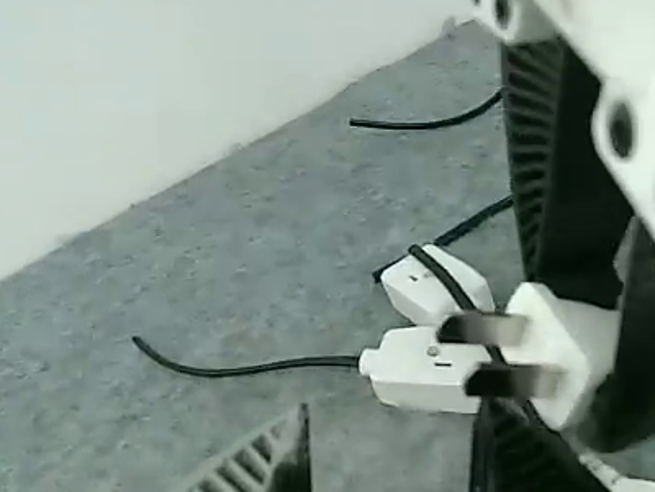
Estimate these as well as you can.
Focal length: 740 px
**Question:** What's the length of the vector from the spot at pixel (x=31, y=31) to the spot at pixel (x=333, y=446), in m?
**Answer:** They're about 0.287m apart.

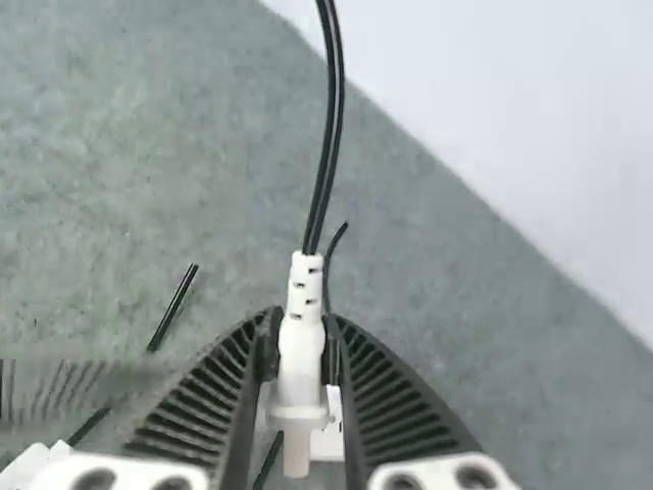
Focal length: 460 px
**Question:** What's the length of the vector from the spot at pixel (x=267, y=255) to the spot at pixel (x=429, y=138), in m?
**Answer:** They're about 0.197m apart.

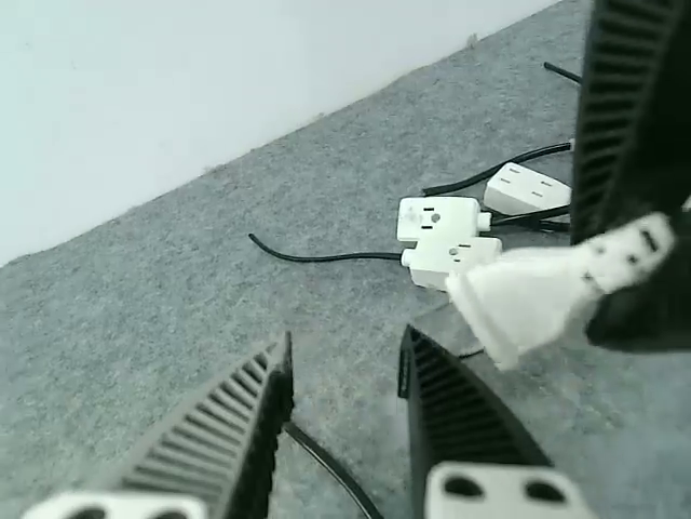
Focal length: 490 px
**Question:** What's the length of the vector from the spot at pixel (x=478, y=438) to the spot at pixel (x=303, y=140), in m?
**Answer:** They're about 0.398m apart.

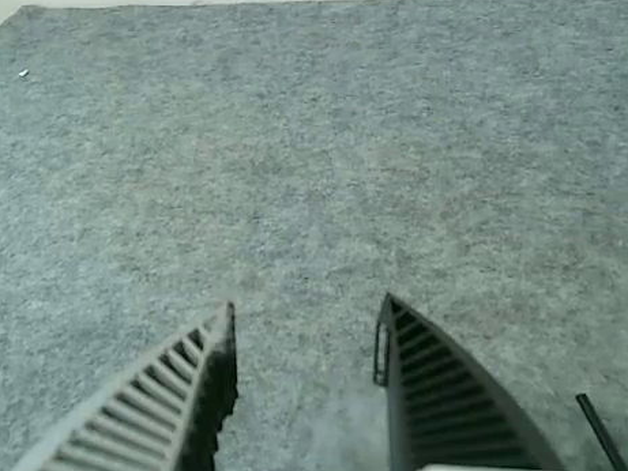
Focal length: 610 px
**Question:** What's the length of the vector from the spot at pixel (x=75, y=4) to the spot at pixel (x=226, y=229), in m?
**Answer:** They're about 0.340m apart.

